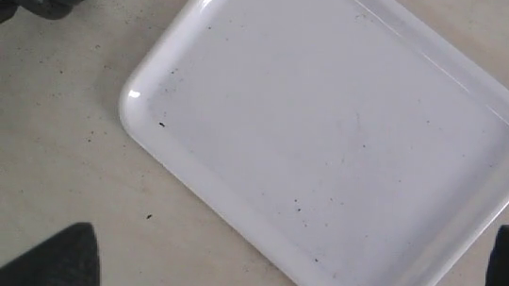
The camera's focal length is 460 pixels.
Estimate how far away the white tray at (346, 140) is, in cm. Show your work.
Real span ≈ 25.7 cm
Edges: (182, 9), (469, 243)
Span in pixels = √((469 − 182)² + (243 − 9)²) = 370 px
Distance = focal length × real span ÷ span in pixels = 460 × 25.7 ÷ 370 = 32.0 cm
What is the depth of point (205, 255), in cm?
34.6
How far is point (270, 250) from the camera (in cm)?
33.4
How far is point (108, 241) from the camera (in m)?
0.356
